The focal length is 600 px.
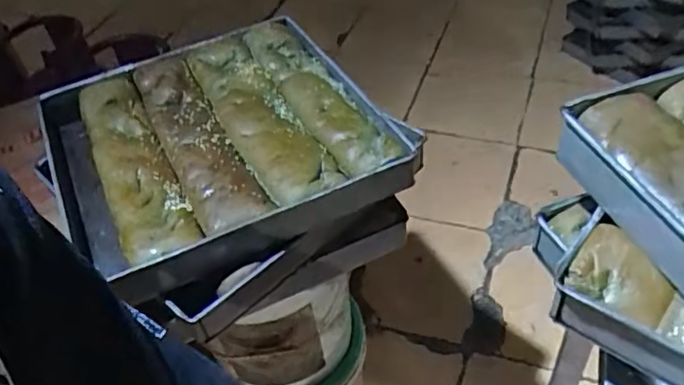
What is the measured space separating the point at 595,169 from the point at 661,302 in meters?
0.120

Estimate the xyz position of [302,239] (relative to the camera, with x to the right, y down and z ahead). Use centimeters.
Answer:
(-4.9, 5.8, 74.1)

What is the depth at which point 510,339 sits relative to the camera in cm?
156.6

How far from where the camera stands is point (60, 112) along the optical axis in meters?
0.941

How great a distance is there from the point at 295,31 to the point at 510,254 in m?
0.993

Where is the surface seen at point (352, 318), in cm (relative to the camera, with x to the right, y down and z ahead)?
(2.0, 23.9, 113.7)

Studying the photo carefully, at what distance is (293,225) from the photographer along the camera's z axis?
712 mm

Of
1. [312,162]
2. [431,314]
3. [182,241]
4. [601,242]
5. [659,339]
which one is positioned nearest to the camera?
[659,339]

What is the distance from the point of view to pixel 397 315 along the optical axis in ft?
5.619

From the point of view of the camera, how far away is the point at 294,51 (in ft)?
3.244

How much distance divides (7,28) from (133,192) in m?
1.961

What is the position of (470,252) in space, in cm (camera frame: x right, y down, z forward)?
(40.1, 18.9, 187.2)

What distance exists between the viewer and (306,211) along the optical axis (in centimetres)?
71.5

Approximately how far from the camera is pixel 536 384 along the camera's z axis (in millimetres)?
1484

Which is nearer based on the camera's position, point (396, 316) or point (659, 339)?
point (659, 339)

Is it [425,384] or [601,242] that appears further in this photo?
[425,384]

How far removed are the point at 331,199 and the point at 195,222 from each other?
165 mm

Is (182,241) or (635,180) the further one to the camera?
(182,241)

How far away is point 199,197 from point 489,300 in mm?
1116

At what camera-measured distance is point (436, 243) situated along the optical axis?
6.243 ft

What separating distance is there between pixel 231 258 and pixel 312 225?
10.7 centimetres

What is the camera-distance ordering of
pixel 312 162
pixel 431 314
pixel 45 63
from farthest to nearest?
pixel 45 63 > pixel 431 314 > pixel 312 162

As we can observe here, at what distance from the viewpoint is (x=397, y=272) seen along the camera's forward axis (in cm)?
179.2
